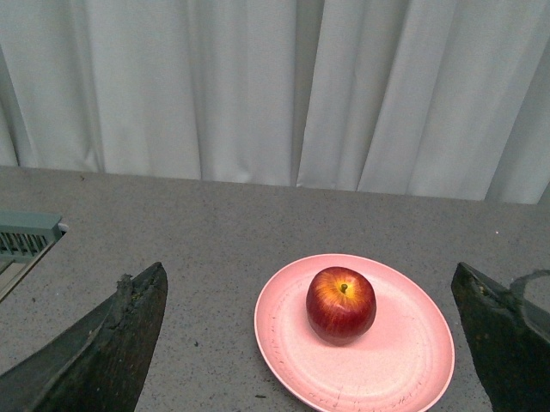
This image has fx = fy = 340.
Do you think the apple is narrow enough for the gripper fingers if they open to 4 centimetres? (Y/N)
N.
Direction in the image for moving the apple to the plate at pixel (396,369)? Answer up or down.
down
